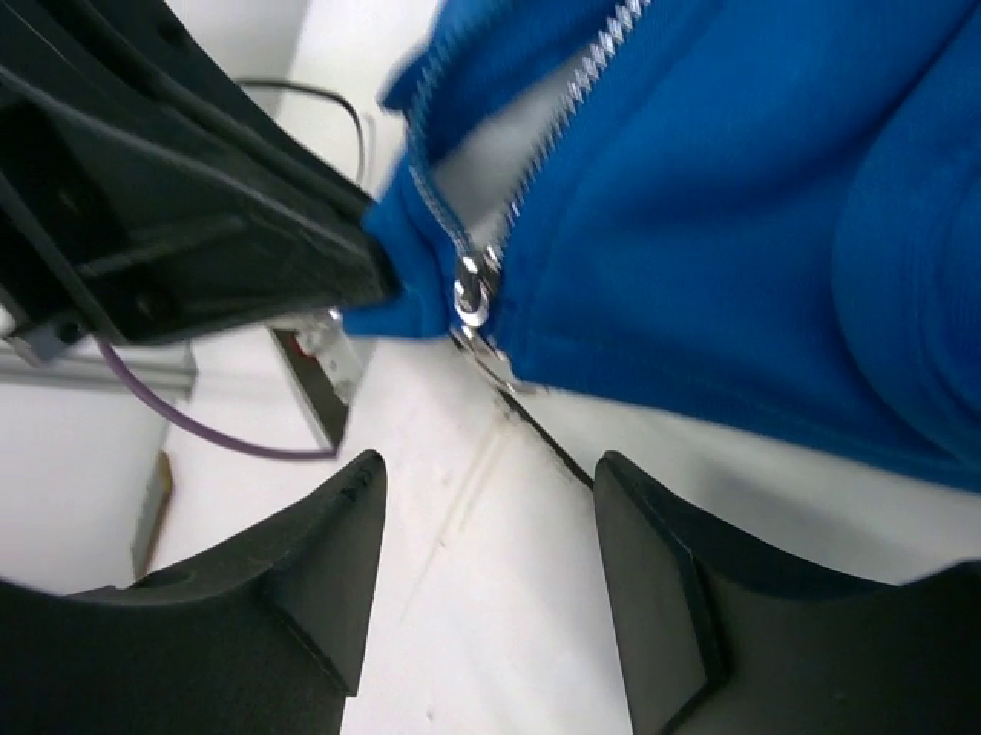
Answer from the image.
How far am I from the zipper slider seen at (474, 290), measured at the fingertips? 1.9 in
